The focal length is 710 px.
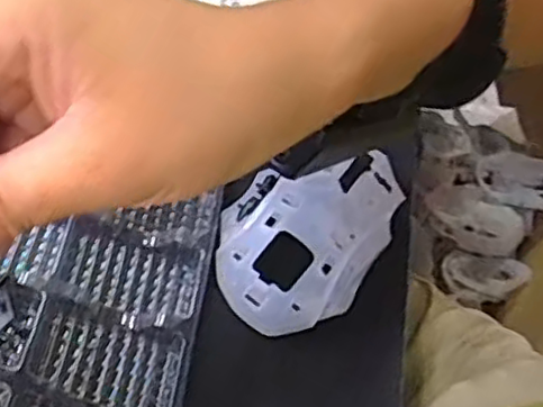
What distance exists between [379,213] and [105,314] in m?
0.140

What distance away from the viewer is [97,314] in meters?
0.308

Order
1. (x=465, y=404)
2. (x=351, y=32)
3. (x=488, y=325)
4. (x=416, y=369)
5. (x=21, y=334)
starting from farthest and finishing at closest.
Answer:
(x=488, y=325)
(x=416, y=369)
(x=465, y=404)
(x=21, y=334)
(x=351, y=32)

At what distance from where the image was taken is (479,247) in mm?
1057

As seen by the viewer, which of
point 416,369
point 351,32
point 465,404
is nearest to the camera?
point 351,32

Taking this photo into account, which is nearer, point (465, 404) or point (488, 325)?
point (465, 404)

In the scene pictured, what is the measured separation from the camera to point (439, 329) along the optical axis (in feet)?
1.838

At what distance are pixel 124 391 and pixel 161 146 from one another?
0.538 feet

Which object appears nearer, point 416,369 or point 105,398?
point 105,398

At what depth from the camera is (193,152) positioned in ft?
0.560

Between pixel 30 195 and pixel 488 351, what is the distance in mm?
467

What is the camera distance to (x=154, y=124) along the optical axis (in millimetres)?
163

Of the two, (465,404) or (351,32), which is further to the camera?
(465,404)

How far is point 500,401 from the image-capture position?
1.559 feet

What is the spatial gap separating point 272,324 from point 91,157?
0.627ft

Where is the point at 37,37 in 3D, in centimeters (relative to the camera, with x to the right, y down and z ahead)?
(-5.3, -3.8, 15.3)

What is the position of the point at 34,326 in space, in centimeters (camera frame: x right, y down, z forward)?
(-10.2, 5.4, 29.5)

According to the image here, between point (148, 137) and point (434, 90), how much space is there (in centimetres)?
13.2

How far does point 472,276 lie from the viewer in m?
1.031

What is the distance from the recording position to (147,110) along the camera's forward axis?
0.162 metres

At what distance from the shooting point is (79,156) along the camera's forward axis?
0.532ft

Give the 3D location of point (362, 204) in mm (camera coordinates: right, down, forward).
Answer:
(40, -1, 355)

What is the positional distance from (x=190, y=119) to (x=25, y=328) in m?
0.170
